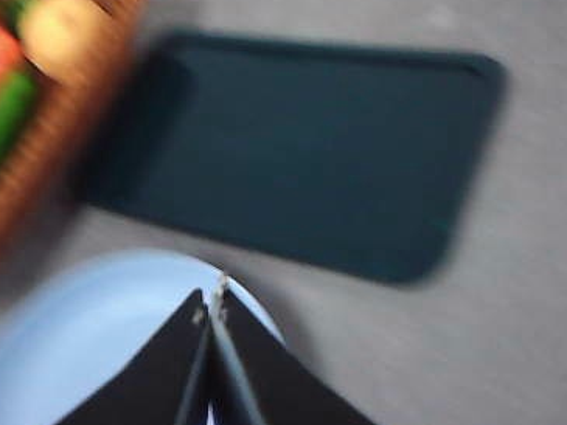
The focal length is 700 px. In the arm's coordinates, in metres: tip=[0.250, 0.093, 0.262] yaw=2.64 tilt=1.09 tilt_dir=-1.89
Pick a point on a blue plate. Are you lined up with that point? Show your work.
Blue plate: at (76, 348)
Going straight down, the gripper lands: below the picture
Error right in the picture ≈ -0.168 m
Error up in the picture ≈ 0.127 m
Picture right, in the arm's axes = (cos(yaw), sin(yaw)) = (cos(2.64), sin(2.64)) = (-0.877, 0.481)
Picture up, in the arm's axes = (-sin(yaw), cos(yaw)) = (-0.481, -0.877)
Move = error right * picture right + error up * picture up = -0.168 * (-0.877, 0.481) + 0.127 * (-0.481, -0.877) = (0.086, -0.192) m
Goal = tip + move = (0.250, 0.093) + (0.086, -0.192) = (0.336, -0.099) m
Length of the move = sqrt(0.086^2 + (-0.192)^2) = 0.210 m
Lined up (within 0.02 m)? 0.210 >= 0.02, so no
